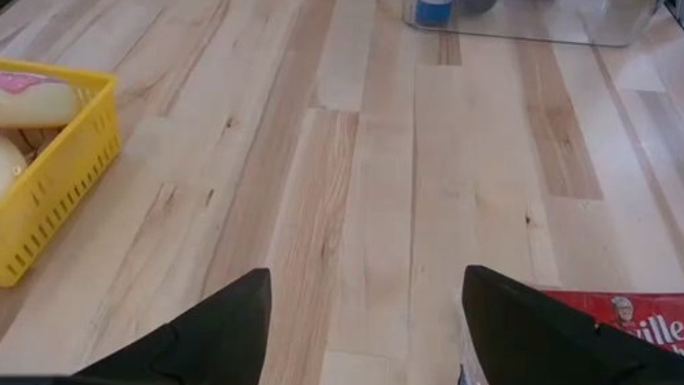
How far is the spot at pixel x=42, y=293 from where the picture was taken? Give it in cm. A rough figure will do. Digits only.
25
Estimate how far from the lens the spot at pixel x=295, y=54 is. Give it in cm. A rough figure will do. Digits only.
43
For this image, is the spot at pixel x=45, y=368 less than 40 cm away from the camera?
Yes
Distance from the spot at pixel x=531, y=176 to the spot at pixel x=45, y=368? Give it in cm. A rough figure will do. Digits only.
33
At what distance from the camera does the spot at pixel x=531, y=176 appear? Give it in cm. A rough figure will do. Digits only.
32
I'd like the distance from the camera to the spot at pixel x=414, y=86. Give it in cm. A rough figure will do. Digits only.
40
